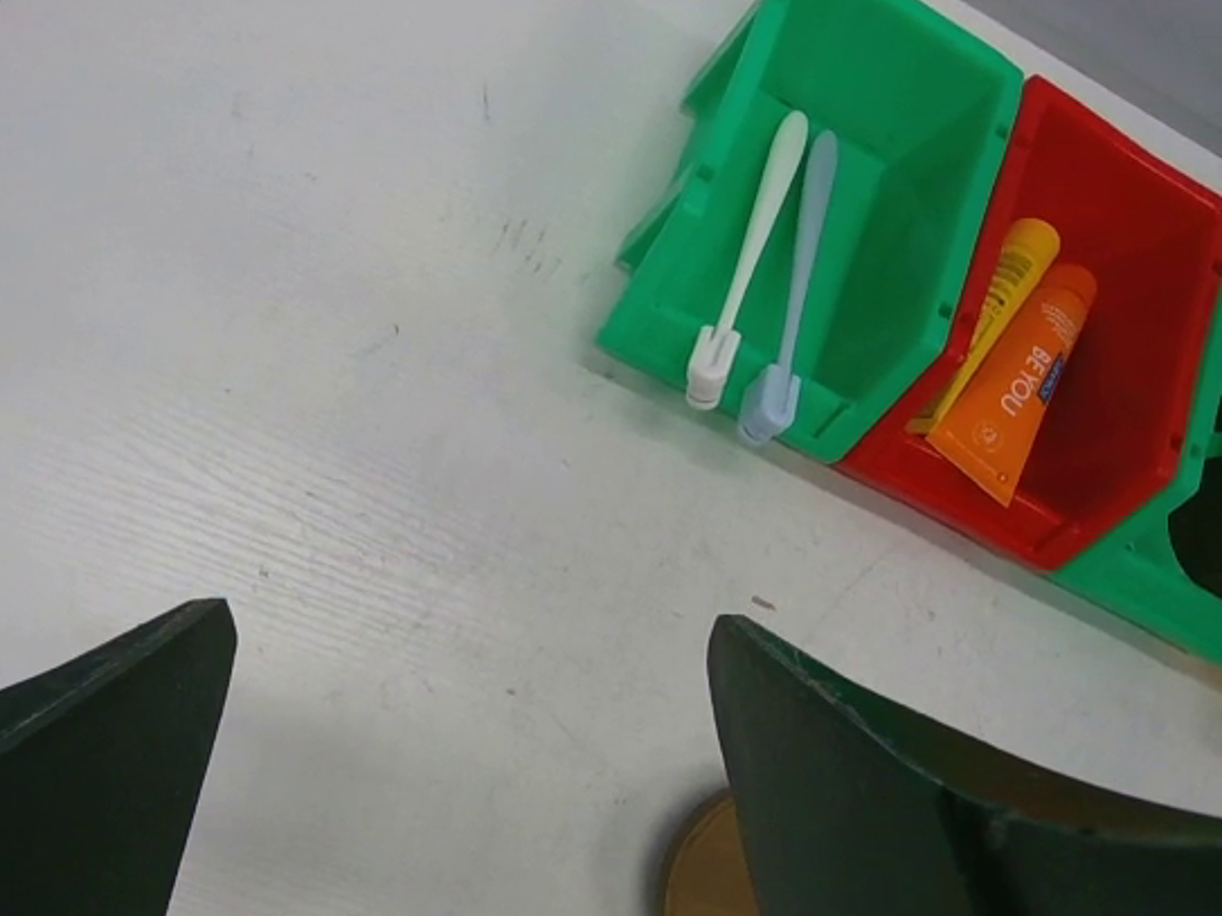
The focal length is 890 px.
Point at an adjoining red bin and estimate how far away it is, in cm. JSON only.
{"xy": [1135, 221], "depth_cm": 40.9}
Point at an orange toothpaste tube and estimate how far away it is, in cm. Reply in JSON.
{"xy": [984, 435], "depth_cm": 38.5}
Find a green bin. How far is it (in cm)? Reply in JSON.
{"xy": [914, 97], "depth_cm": 39.4}
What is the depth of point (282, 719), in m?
0.341
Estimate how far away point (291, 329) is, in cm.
36.0
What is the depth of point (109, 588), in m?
0.331
